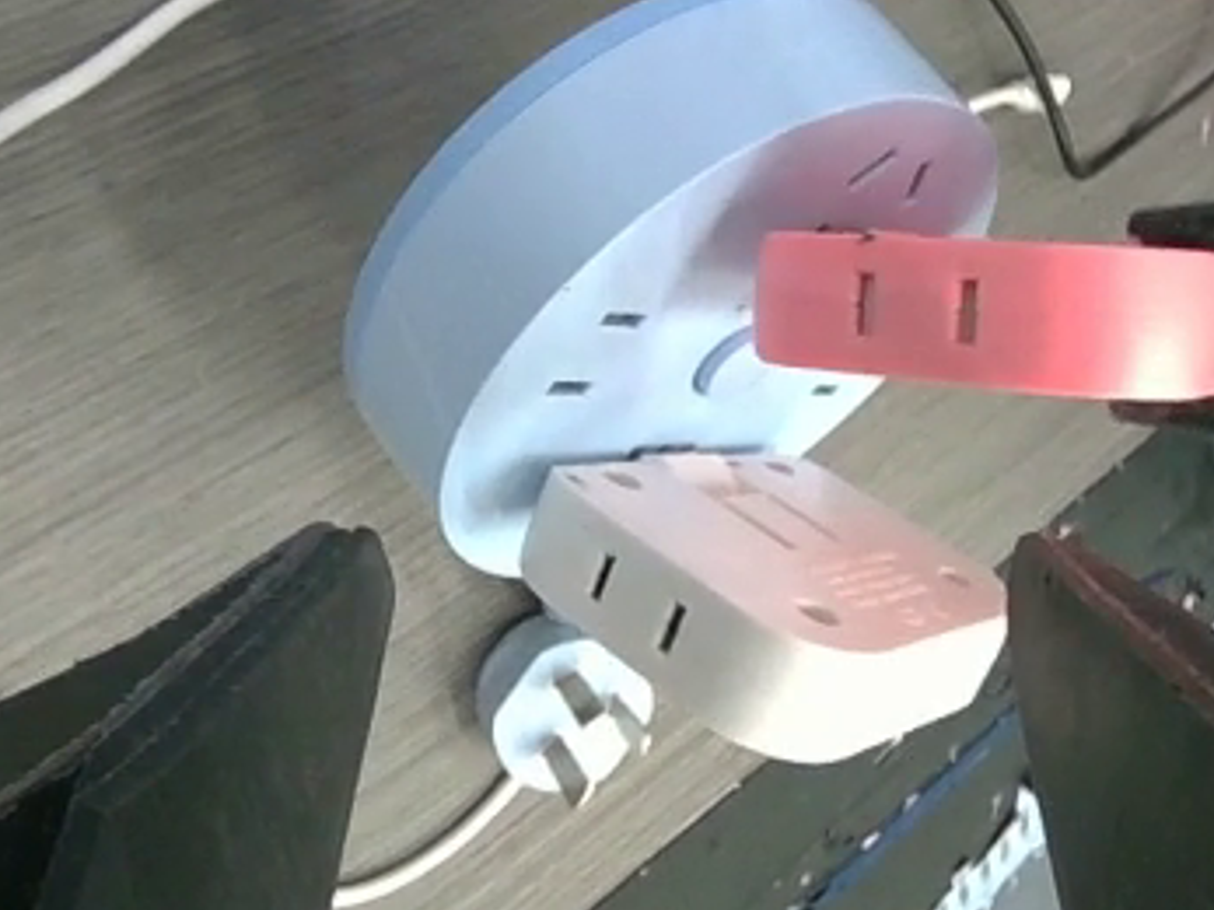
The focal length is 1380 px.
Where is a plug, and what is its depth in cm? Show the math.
Position in the image: (565, 715)
Endpoints: (485, 664), (627, 760)
Size in pixels = sqrt((627 - 485)^2 + (760 - 664)^2) = 171 px
Physical size ≈ 3.9 cm
Distance from the camera = focal length * physical size / size in pixels = 1380 * 3.9 / 171 = 31.5 cm
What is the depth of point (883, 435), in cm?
37.2
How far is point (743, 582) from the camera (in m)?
0.17
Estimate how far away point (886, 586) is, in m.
0.19
